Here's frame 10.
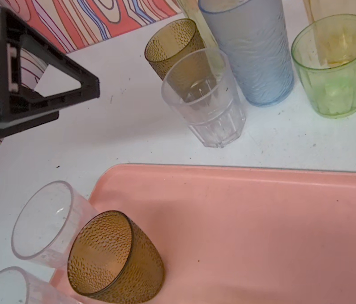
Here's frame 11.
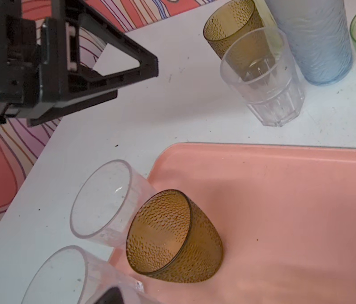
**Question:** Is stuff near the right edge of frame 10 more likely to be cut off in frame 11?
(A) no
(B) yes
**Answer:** B

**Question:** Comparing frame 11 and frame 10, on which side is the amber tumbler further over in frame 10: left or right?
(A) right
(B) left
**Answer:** B

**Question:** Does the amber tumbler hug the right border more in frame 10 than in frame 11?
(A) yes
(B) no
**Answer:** B

